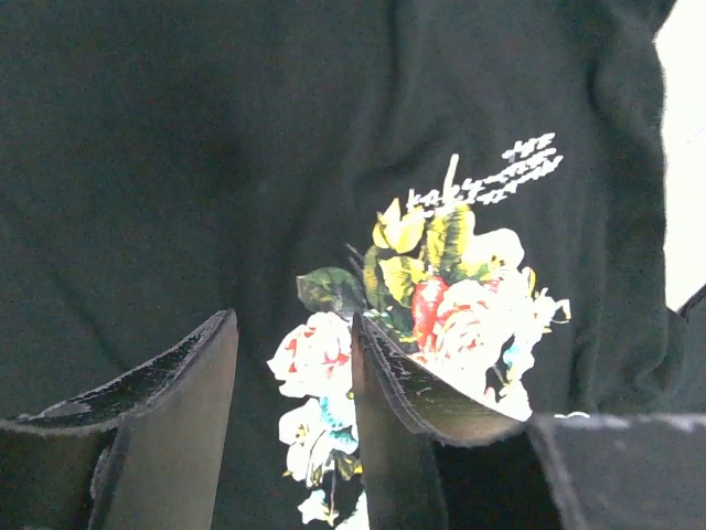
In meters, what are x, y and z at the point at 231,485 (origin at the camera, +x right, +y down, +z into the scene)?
(-0.066, 0.119, 0.250)

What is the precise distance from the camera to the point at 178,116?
200mm

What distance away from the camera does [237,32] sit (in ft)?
0.666

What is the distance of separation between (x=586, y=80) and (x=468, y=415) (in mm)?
301

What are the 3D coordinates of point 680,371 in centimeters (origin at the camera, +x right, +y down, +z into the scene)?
(26.7, 8.7, 41.0)

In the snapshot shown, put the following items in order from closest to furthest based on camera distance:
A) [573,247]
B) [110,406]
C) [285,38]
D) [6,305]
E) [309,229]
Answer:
[110,406], [6,305], [285,38], [309,229], [573,247]

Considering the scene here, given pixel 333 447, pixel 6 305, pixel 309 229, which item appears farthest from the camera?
pixel 333 447

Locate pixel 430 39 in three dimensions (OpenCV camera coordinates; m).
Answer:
(0.040, -0.117, 0.250)

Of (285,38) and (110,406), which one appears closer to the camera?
(110,406)

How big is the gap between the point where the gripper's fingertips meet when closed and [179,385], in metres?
0.065

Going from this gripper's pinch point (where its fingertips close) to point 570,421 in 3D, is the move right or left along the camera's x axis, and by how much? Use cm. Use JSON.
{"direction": "right", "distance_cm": 3.4}

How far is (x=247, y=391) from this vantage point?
244mm

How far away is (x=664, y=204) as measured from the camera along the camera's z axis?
1.144 ft

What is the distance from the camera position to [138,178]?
199 mm

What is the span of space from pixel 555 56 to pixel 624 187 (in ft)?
0.360

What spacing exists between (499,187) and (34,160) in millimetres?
243

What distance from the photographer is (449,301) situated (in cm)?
29.6

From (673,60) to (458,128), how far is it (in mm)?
196

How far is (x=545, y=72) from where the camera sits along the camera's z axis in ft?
0.959

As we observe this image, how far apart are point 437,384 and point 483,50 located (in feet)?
0.761

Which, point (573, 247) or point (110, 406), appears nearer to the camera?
point (110, 406)

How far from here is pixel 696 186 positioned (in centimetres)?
39.4

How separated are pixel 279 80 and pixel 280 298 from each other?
0.346ft

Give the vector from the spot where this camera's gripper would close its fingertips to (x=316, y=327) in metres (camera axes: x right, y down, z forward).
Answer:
(-0.002, 0.015, 0.108)

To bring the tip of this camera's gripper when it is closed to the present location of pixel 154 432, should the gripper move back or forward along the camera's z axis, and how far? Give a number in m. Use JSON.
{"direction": "back", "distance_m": 0.078}

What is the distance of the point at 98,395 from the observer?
0.264 feet

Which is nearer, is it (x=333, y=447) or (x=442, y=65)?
(x=442, y=65)
